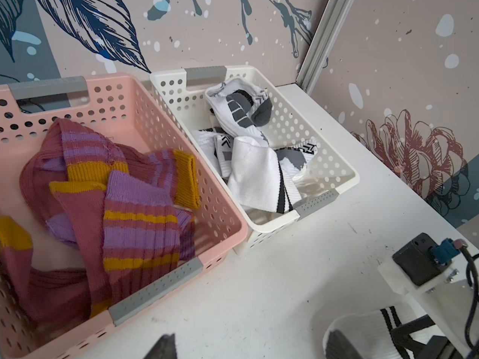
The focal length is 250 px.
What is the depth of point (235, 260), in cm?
33.6
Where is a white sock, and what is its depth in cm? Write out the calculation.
Location: (261, 186)
Edge pixels: (260, 209), (270, 148)
Span in pixels = √((270 - 260)² + (209 - 148)²) = 62 px
True span ≈ 7.0 cm
Depth = focal length × true span / span in pixels = 250 × 7.0 / 62 = 28.2 cm
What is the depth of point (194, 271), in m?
0.226
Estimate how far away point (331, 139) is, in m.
0.573
